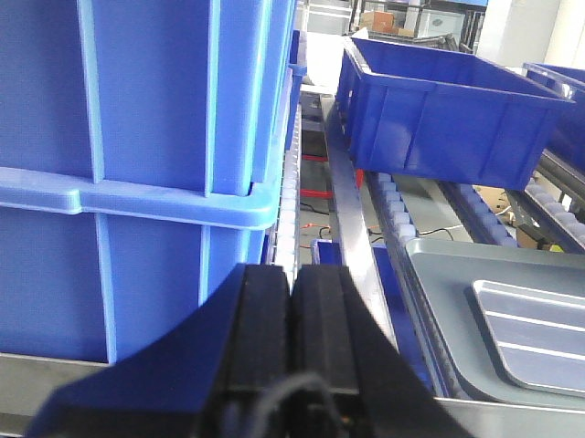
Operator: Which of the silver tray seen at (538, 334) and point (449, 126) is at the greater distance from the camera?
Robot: point (449, 126)
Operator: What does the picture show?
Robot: Dark gripper fingers point towards roller tracks with blue plastic bins and a grey tray.
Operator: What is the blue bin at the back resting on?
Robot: The blue bin at the back is resting on a roller track.
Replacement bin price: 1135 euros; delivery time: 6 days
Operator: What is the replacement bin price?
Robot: 1135 euros
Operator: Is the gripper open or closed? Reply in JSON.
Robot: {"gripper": "closed"}
